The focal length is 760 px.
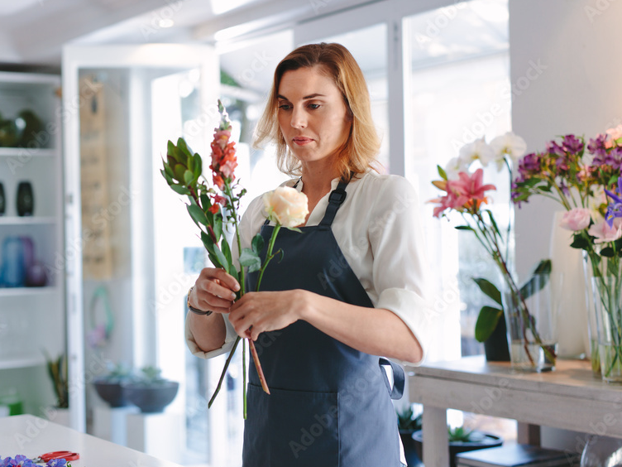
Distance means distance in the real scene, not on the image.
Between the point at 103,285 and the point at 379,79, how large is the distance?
2.07 meters

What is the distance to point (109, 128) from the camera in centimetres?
449

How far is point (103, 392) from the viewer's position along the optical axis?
14.3 feet

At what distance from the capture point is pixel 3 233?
198 inches

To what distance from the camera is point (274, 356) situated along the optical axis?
1.58 metres

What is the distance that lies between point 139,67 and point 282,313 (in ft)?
11.1

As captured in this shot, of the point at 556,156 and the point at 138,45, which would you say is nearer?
the point at 556,156

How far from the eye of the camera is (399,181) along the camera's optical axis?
5.10 ft

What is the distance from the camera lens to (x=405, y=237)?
148 cm

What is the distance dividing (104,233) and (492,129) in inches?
89.8

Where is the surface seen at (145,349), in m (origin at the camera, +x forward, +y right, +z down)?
(4.43, -0.98, 0.69)

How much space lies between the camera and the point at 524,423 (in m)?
2.67

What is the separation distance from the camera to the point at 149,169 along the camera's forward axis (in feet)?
14.7

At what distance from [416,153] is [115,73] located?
184 centimetres

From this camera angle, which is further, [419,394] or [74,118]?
[74,118]

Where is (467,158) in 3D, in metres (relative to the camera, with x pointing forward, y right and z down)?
(2.25, 0.46, -0.22)

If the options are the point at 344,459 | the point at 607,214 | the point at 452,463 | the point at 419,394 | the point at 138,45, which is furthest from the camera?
the point at 138,45

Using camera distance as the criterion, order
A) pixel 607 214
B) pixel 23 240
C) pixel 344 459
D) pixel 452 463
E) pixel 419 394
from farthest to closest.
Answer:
1. pixel 23 240
2. pixel 452 463
3. pixel 419 394
4. pixel 607 214
5. pixel 344 459

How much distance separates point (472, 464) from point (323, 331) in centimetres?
123

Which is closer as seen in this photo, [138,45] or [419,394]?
[419,394]

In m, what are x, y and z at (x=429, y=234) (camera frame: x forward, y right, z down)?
(3.58, 0.56, 0.01)

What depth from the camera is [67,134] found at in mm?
4250

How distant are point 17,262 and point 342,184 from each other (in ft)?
12.8
